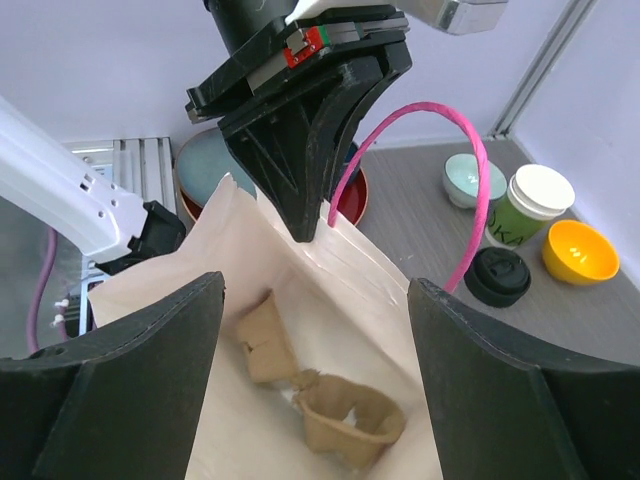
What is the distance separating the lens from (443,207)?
68.9 centimetres

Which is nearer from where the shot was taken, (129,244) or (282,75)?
(282,75)

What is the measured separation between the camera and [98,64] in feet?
1.82

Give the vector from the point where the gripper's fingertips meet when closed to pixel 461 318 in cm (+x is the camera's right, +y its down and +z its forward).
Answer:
(3.8, 0.2, -5.0)

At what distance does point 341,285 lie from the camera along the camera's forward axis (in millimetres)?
253

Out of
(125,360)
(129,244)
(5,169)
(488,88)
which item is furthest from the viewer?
(488,88)

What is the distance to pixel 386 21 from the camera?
0.592 ft

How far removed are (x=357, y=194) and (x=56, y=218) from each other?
0.44 m

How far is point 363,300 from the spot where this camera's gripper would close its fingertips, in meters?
0.10

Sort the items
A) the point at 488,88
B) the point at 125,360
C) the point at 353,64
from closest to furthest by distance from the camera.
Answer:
the point at 125,360 → the point at 353,64 → the point at 488,88

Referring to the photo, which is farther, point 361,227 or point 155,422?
point 361,227

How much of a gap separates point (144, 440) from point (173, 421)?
1.7 cm

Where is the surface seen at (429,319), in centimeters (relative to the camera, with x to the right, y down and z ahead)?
(3.4, 2.5, 12.1)

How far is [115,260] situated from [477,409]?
38.2 centimetres

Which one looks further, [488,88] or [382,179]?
[488,88]

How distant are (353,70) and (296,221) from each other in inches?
4.07

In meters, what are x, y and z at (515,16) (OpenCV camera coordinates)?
(0.341, -0.393, 0.682)

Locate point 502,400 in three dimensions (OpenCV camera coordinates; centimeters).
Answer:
(3.4, 3.1, 7.4)

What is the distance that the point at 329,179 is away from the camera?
22.6 centimetres

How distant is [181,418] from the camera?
107 millimetres

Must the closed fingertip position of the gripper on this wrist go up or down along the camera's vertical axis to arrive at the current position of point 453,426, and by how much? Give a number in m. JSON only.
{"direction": "down", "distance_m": 0.030}

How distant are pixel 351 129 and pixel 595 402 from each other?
0.598ft

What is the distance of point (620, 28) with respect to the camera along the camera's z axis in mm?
651

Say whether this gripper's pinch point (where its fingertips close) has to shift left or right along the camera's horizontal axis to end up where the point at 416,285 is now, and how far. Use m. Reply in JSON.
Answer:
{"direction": "right", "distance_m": 0.037}

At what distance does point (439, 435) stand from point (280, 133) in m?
0.16

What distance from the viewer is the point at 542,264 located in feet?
2.11

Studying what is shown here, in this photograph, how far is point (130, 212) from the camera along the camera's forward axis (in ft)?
1.26
